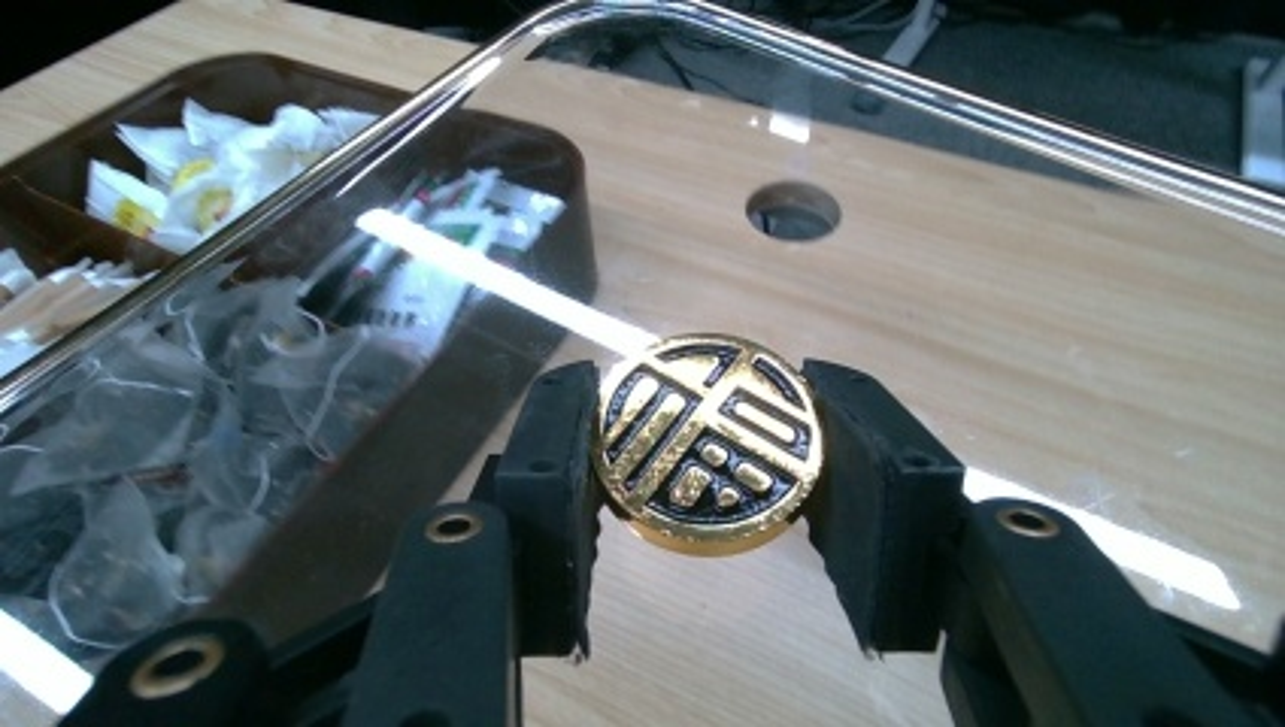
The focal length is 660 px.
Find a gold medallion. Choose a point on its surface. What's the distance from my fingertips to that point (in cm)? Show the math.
Where the fingertips would meet: pixel (693, 401), depth ≈ 11.2 cm
Gold medallion: pixel (707, 428), depth ≈ 9.0 cm
Forward = object depth − fingertip depth = 9.0 − 11.2 = -2.2 cm
Right of the fingertips ≈ 0.0 cm
Down from the fingertips ≈ 0.2 cm
Distance = √(forward² + right² + down²) = √((-2.2)² + 0.0² + 0.2²) = 2.2 cm
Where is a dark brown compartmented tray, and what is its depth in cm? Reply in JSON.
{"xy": [310, 570], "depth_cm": 20.1}
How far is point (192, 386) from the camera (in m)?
0.230
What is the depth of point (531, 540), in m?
0.073
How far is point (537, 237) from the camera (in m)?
0.267
